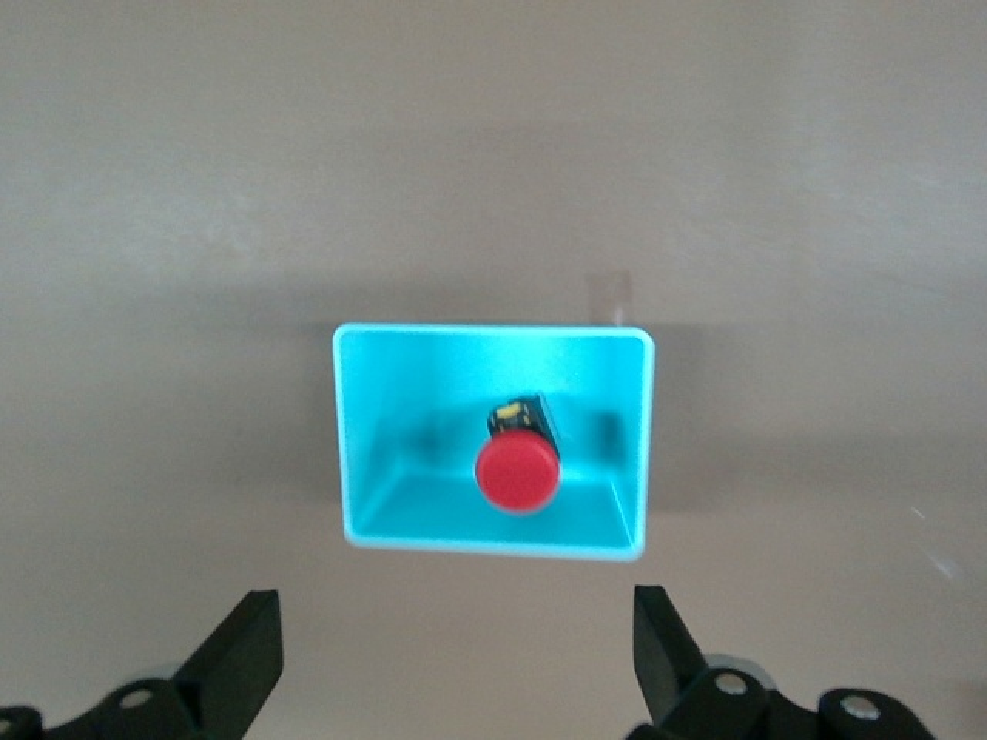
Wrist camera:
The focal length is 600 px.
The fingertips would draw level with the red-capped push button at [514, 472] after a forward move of 4 inches.
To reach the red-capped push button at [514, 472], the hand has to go right.
